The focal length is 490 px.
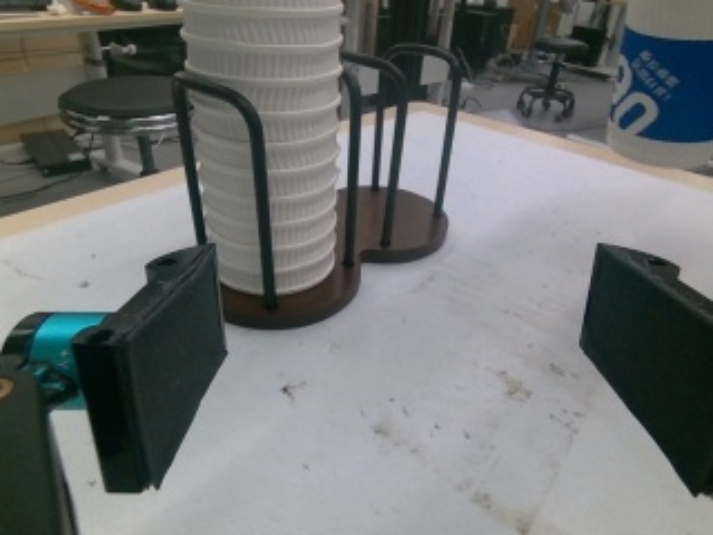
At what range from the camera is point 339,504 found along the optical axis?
0.628 feet

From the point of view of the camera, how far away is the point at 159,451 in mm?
74

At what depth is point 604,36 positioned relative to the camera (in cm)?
451.6

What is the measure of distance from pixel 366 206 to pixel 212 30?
0.661 ft

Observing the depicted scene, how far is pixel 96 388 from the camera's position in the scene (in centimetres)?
6.7

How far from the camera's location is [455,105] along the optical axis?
337 millimetres

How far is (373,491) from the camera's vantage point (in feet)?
0.65

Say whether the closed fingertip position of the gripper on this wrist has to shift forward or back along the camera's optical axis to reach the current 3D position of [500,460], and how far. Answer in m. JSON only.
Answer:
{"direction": "forward", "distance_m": 0.099}

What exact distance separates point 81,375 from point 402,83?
0.25 meters

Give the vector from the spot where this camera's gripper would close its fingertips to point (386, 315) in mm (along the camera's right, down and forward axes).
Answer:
(7, 21, 179)

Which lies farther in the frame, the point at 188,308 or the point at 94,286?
the point at 94,286

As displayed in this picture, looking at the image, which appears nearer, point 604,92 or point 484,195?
point 484,195

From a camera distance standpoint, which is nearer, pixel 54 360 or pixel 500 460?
pixel 54 360

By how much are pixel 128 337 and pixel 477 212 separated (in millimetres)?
384

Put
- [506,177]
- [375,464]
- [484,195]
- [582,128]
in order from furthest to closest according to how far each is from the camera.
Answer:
[582,128]
[506,177]
[484,195]
[375,464]

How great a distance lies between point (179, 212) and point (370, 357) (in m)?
0.22

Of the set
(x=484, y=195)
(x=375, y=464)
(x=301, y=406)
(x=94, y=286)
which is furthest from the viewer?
(x=484, y=195)

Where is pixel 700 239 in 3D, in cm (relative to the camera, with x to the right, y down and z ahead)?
(29.4, -2.4, 40.7)

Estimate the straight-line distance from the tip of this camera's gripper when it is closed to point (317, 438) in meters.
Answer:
0.13

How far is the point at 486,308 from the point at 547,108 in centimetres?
342.2

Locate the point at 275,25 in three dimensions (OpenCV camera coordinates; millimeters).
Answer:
(-35, -104, 208)

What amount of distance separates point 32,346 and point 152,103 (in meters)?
1.11

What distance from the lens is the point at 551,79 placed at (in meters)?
3.22

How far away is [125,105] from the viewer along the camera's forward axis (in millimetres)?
1018

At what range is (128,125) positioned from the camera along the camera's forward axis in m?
1.01

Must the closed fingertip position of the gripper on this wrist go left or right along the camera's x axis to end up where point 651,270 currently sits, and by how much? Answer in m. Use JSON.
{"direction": "right", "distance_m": 0.043}

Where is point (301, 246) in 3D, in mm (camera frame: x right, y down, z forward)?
(-30, -12, 272)
